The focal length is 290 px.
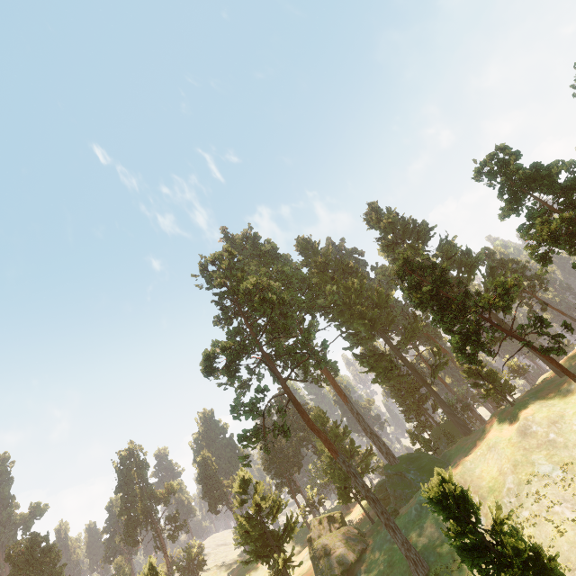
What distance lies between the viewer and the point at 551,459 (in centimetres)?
2767

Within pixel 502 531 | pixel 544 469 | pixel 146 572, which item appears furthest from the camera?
pixel 146 572

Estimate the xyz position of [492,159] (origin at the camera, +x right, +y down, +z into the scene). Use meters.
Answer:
(20.46, -12.82, 28.78)

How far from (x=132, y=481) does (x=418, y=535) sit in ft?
216

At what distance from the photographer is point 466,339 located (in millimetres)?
26812

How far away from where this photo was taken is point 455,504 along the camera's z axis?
1316 centimetres

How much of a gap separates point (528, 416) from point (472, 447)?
9540 millimetres

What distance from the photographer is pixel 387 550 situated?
3319 cm

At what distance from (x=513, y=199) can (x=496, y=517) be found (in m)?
26.2

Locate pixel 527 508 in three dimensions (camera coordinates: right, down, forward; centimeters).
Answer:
(2147, 1970, 2578)

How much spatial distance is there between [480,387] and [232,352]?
3387 cm

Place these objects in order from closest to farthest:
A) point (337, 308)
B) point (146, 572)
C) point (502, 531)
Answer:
point (502, 531) → point (146, 572) → point (337, 308)

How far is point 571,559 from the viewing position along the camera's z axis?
20922 mm

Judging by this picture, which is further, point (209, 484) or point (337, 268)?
point (209, 484)

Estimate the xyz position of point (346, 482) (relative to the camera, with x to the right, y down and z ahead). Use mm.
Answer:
(9019, 29811, 44062)

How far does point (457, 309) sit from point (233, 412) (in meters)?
27.9

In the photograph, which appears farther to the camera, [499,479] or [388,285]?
[388,285]

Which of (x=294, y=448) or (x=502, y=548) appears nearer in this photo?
(x=502, y=548)

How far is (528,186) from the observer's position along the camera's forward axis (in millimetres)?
26484

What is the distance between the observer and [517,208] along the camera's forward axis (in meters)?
28.2

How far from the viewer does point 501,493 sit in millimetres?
28688

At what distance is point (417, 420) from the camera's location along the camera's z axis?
200 ft

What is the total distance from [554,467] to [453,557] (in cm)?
1275
